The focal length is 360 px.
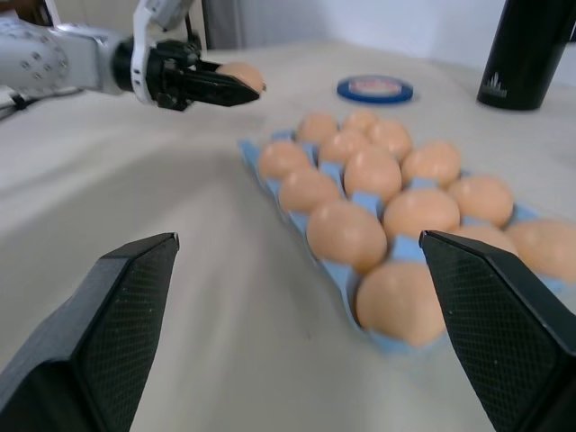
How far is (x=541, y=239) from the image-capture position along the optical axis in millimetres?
194

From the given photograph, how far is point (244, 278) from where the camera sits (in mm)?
227

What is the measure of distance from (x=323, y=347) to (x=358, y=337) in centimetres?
2.0

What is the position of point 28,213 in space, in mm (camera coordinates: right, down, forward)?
(-214, -2, 294)

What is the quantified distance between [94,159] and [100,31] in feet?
0.418

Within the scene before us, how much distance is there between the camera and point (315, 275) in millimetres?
230

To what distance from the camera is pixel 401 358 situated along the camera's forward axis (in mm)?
177

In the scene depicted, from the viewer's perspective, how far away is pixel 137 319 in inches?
2.86

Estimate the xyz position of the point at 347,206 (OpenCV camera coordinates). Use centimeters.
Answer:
(3.8, -0.5, 21.2)

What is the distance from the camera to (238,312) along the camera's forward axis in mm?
204

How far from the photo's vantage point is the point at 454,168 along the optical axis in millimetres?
266

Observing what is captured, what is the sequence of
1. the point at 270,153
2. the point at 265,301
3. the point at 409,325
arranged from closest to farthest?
the point at 409,325
the point at 265,301
the point at 270,153

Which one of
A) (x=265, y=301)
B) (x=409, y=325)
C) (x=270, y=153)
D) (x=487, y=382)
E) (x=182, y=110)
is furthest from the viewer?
(x=182, y=110)

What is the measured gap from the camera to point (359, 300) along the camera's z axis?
177 millimetres

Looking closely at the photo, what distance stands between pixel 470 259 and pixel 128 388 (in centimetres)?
7.6

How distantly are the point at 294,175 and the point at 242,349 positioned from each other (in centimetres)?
11.9

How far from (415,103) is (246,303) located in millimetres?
436

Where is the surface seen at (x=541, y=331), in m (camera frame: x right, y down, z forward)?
(0.042, 0.019, 0.058)

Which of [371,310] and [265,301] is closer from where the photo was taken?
[371,310]

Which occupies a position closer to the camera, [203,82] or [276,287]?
[276,287]

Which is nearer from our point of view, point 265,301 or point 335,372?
point 335,372

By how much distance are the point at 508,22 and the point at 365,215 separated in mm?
410

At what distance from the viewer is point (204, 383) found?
0.550 ft
